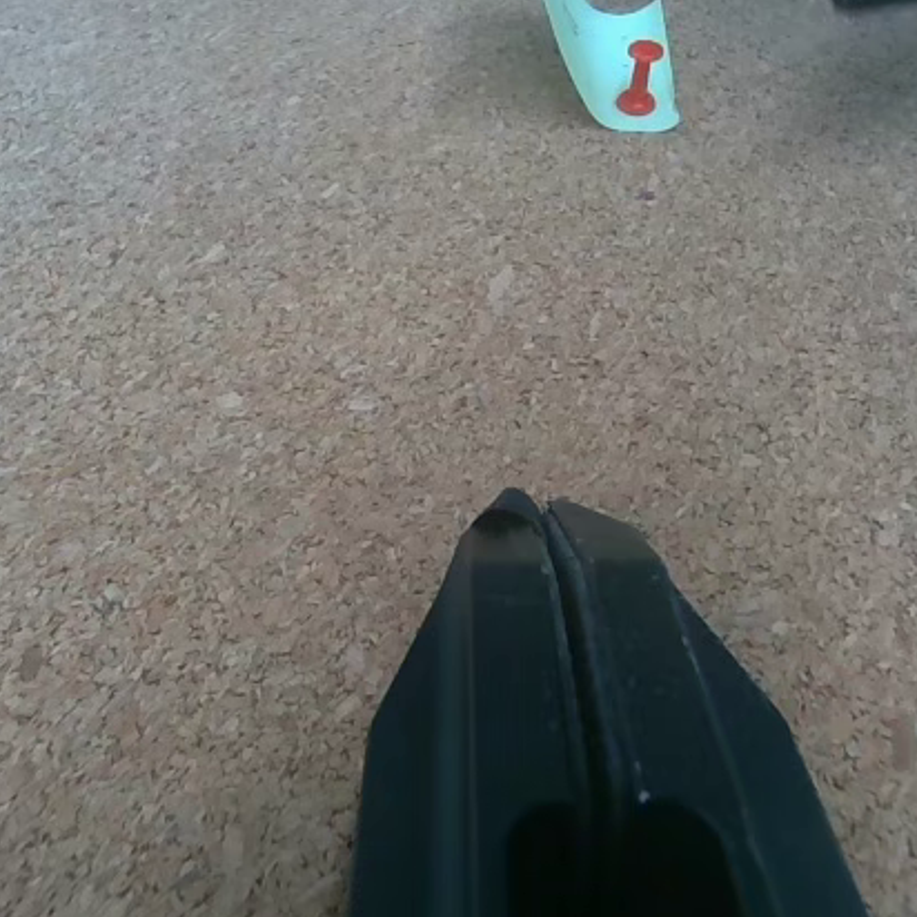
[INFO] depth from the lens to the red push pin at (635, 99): 173mm
